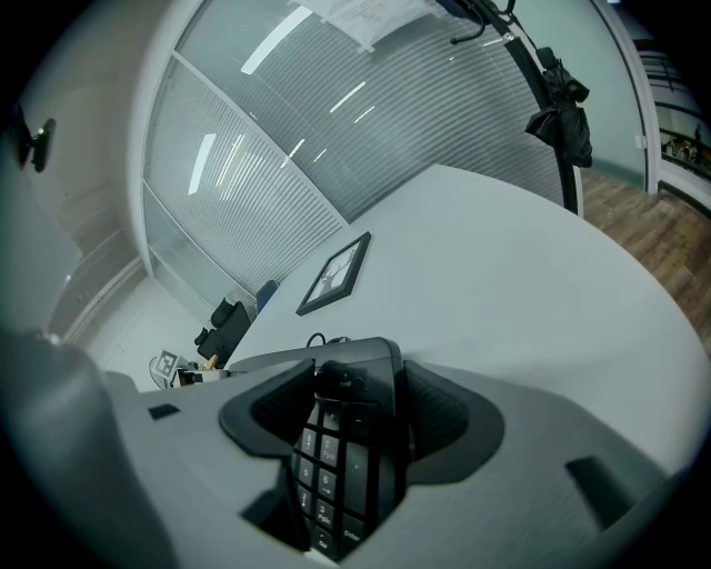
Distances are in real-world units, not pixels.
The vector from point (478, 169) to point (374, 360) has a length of 77.6 cm.
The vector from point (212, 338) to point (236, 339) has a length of 149.8 cm.
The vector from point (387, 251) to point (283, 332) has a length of 27.5 cm.
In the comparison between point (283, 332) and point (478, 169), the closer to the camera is point (283, 332).
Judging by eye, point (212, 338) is 218.9 cm from the camera.
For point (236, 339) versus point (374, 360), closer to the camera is point (374, 360).
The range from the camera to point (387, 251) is 27.7 cm.
